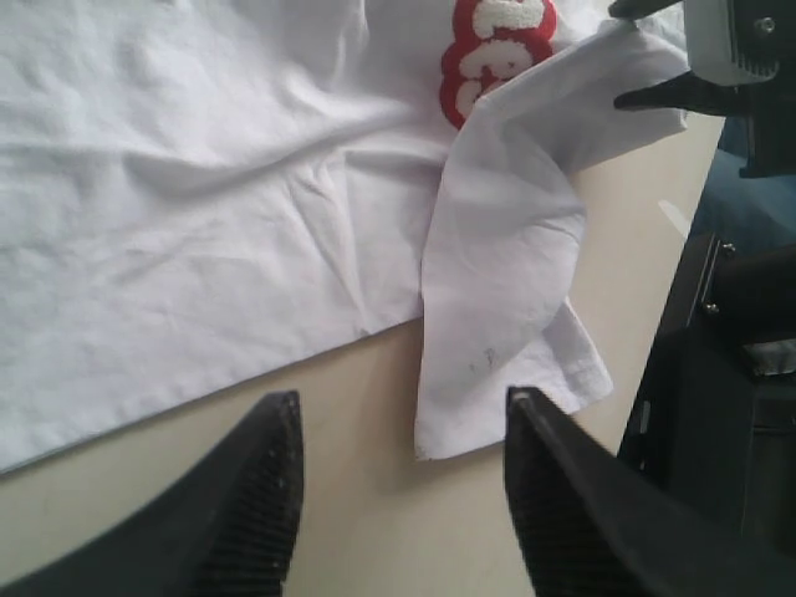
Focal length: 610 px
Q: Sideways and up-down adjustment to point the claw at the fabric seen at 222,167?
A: 8.4 cm left, 1.5 cm up
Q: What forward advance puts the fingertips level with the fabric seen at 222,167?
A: 19.0 cm
